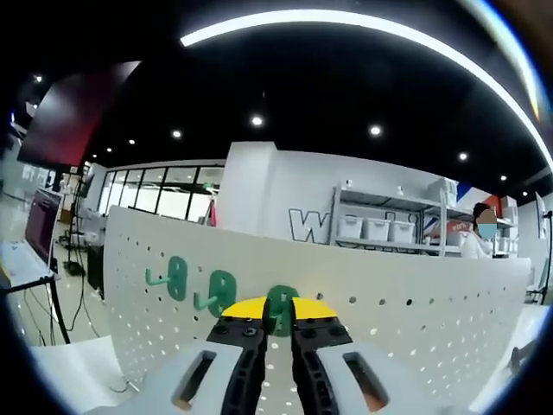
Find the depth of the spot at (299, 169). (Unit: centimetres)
271

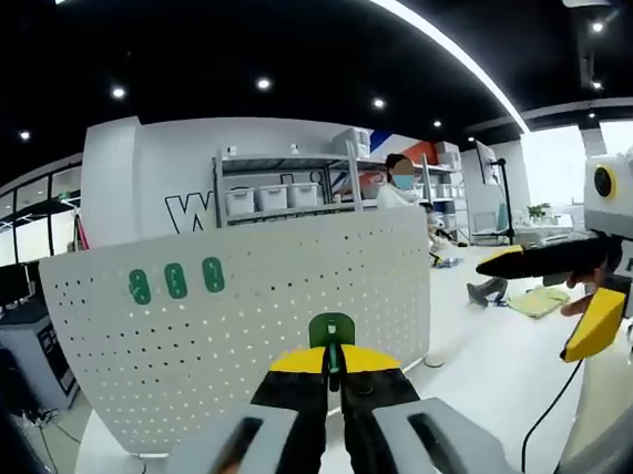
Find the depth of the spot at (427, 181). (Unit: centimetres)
328

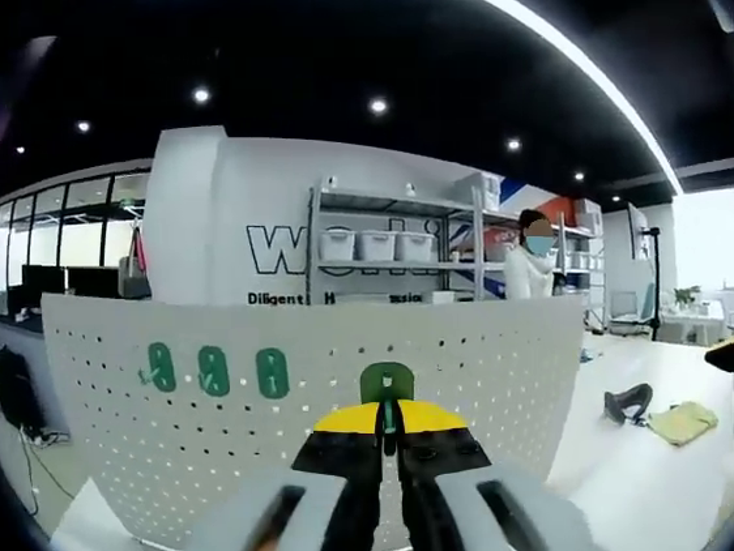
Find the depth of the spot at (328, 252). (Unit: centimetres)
210

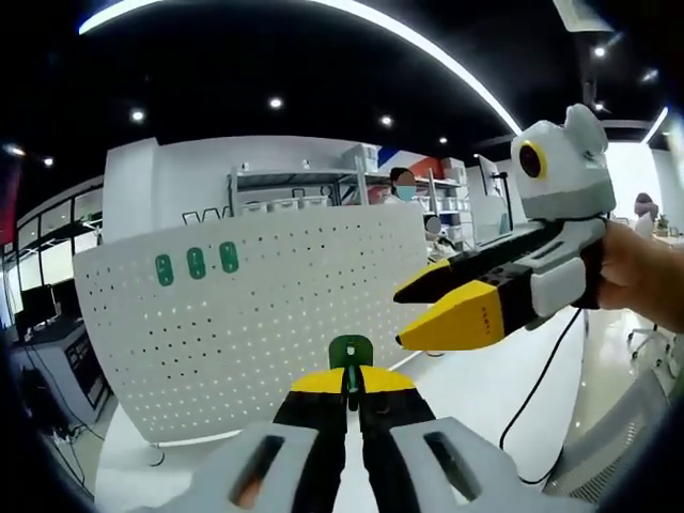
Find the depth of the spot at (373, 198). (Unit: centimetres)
343

